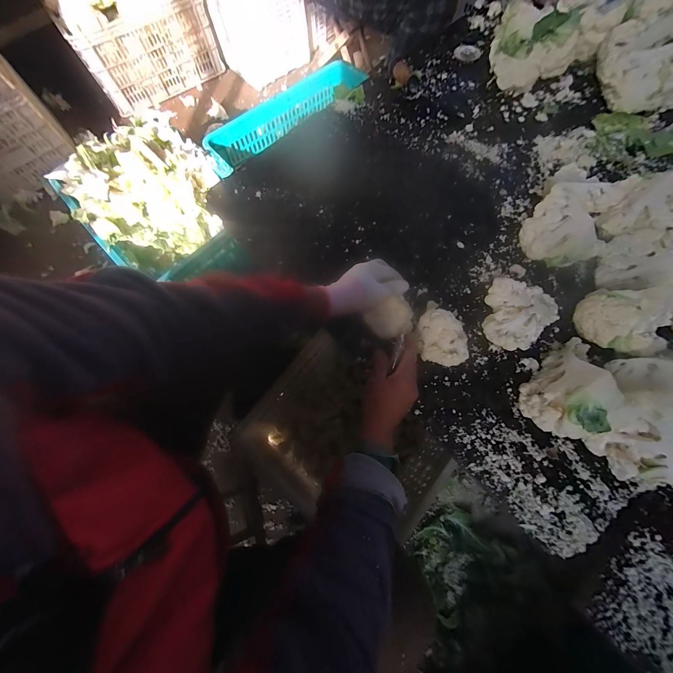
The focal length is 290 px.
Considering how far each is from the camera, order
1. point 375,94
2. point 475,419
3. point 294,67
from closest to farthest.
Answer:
point 475,419, point 375,94, point 294,67

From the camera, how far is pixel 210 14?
4.030ft

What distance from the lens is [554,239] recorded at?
0.472 metres

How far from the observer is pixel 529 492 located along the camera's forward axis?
17.15 inches

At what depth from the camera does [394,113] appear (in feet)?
2.242

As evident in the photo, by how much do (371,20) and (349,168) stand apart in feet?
2.416

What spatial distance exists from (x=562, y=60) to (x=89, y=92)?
1798 mm

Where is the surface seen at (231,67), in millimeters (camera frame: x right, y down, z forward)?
(-511, -1302, 1392)

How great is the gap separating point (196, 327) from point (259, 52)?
1.661 metres

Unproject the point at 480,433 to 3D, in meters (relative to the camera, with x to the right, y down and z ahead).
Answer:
(0.231, 0.156, 0.460)

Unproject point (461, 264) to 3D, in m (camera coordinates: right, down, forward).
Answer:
(0.236, -0.136, 0.541)

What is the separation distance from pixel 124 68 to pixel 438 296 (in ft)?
5.315

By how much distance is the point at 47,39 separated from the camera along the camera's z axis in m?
1.181

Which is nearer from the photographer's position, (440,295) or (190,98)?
(440,295)

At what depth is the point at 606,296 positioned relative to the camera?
0.435m

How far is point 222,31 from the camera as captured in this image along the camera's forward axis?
1268 millimetres

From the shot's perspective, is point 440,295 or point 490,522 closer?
point 440,295

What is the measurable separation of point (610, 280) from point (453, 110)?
1.680 ft

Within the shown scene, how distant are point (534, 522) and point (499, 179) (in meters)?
0.631

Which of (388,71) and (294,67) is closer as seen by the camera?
(388,71)

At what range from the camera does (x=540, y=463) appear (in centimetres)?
44.5

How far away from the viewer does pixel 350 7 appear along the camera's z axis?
96.2 centimetres

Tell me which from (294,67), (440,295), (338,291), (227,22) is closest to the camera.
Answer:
(338,291)
